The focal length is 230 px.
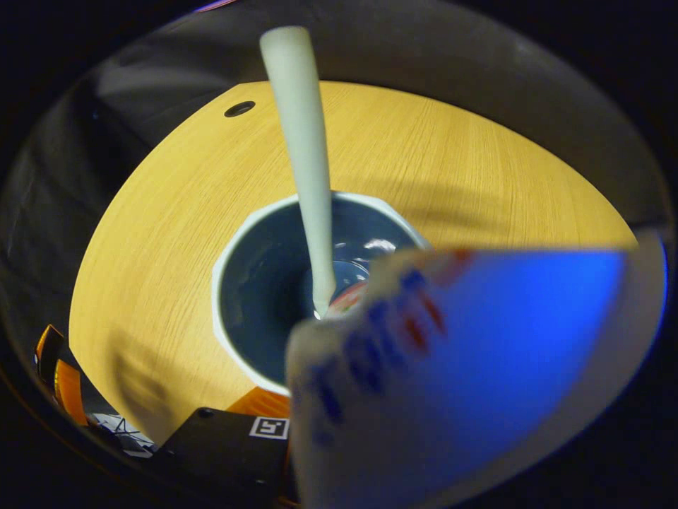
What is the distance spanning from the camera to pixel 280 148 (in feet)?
0.842

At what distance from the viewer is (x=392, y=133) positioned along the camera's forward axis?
0.823 feet

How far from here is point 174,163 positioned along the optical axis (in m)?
0.282

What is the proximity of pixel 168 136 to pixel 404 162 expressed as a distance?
0.480 metres

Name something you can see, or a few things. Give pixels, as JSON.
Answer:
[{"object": "upright toothbrush", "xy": [306, 155]}, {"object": "cup", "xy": [306, 283]}]

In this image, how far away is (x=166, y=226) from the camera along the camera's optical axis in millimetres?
246

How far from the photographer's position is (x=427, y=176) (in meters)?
0.232

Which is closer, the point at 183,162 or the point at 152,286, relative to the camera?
the point at 152,286

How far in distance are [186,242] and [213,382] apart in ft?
0.605

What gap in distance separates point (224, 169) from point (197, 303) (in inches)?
7.81

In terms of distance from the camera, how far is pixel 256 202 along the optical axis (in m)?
0.235

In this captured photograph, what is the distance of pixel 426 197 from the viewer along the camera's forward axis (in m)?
0.223

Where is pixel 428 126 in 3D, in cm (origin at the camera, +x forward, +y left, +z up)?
(25.3, -12.6, 20.6)

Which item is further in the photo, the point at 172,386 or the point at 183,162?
the point at 183,162

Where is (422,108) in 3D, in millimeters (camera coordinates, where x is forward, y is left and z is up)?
(261, -129, 255)

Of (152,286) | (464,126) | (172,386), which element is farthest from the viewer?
(464,126)

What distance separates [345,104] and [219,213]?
9.83 inches

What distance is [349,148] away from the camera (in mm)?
248
